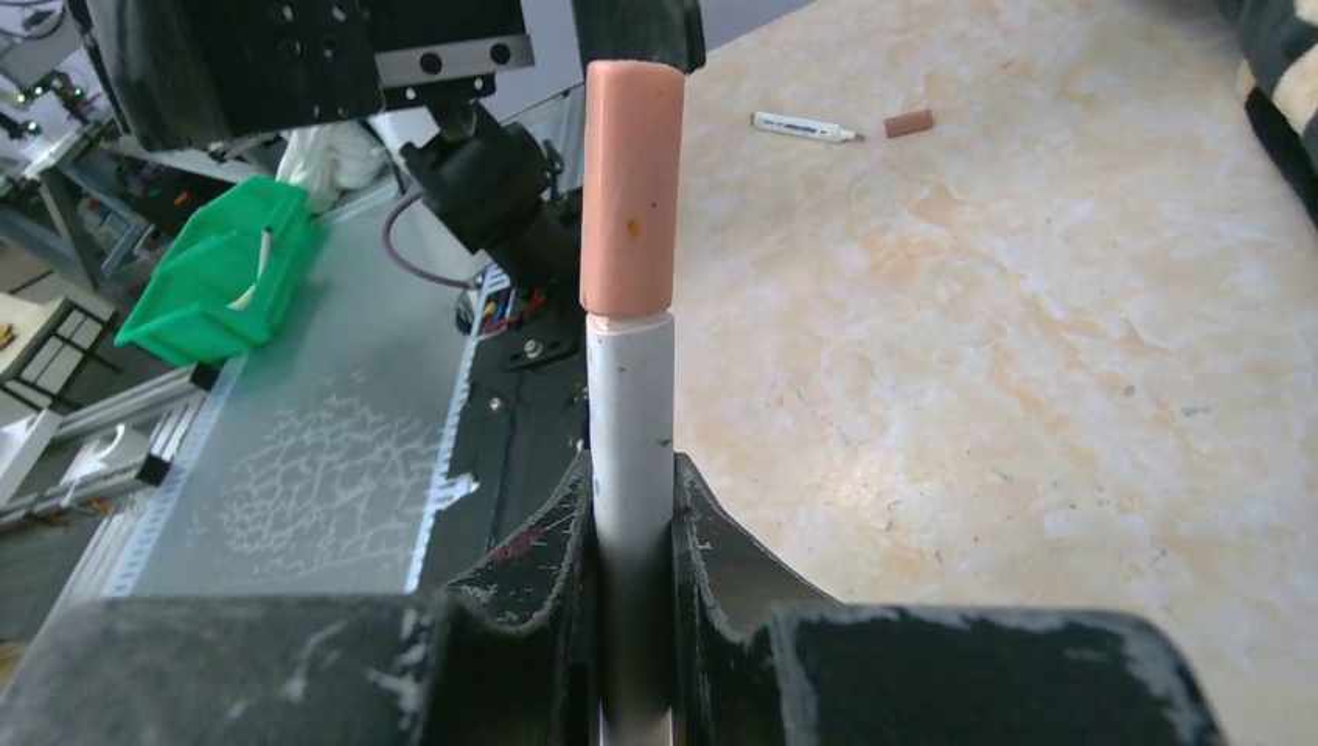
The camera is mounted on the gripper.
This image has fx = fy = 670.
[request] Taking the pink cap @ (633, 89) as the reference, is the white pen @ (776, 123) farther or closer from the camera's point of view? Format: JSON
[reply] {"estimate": "farther"}
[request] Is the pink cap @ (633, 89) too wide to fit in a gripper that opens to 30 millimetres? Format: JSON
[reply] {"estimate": false}
